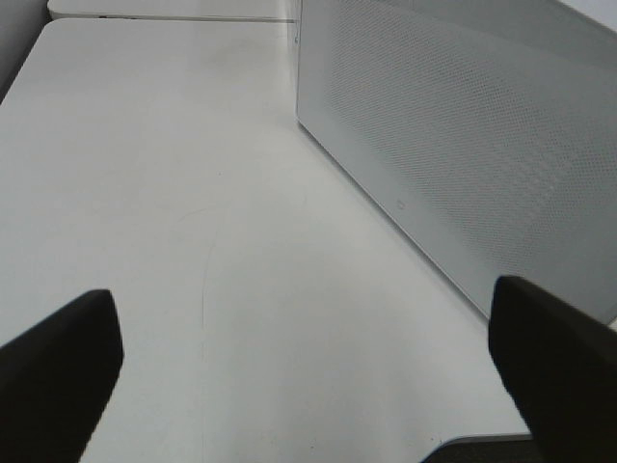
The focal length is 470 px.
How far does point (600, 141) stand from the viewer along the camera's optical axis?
251mm

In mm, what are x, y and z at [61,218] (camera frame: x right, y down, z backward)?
(-229, 8, -447)

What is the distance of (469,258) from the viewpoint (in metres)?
0.381

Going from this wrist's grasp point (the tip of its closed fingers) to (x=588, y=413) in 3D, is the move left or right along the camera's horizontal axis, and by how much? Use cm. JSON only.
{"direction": "right", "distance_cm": 5.0}

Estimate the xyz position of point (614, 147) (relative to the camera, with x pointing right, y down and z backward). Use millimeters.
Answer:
(157, -32, -245)

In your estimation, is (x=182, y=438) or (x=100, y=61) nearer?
(x=182, y=438)

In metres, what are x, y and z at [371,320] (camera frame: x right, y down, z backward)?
(0.054, 0.092, -0.398)

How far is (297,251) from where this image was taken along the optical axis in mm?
438

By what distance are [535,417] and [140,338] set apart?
0.333 m

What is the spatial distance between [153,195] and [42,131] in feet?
0.527

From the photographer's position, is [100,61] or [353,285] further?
[100,61]

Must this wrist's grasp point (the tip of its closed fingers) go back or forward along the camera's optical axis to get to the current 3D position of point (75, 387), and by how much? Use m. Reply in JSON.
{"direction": "back", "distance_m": 0.020}

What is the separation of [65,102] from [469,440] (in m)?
0.533

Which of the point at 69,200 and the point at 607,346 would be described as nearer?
the point at 607,346

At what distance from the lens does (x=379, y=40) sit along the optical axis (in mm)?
365

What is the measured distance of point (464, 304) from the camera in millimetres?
413

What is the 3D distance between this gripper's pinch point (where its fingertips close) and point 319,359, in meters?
0.268

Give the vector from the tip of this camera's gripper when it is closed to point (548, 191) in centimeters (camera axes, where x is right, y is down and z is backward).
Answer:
(14.6, -4.3, -17.0)

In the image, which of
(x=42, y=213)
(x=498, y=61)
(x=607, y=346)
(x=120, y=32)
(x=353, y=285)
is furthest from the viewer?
(x=120, y=32)

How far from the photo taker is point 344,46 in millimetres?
406

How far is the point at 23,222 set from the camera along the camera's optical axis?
44.3 cm

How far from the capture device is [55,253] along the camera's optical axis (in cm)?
42.3

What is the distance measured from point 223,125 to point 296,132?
84mm

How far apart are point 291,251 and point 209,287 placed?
0.264ft

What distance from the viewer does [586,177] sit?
265 mm

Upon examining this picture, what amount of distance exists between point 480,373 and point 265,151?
30.1 cm

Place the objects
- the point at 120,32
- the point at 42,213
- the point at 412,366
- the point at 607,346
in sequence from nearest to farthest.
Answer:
the point at 607,346
the point at 412,366
the point at 42,213
the point at 120,32
